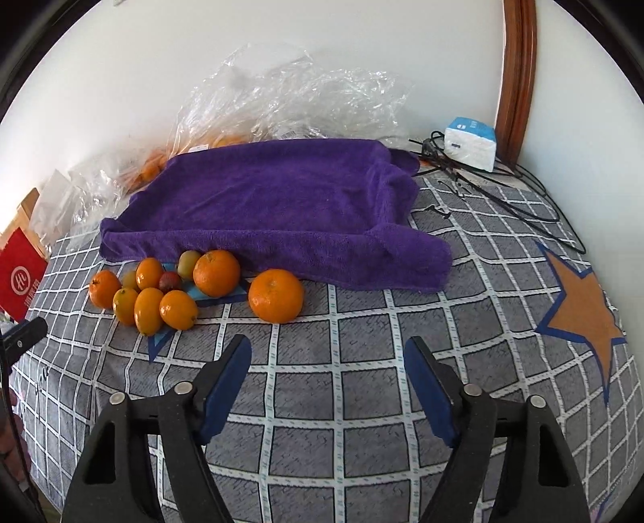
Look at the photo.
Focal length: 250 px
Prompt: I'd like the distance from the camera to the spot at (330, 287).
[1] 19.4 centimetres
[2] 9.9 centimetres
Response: 1

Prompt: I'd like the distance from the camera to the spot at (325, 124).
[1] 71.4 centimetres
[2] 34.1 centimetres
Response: 2

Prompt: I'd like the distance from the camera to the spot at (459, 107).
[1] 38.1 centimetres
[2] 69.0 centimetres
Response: 1

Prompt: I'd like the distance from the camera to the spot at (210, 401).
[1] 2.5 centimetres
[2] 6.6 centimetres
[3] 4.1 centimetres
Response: 2

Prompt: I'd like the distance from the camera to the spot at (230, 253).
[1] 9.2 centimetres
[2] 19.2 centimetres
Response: 2

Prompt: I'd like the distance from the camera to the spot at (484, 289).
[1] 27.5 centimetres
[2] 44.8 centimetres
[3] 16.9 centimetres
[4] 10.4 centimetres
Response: 3

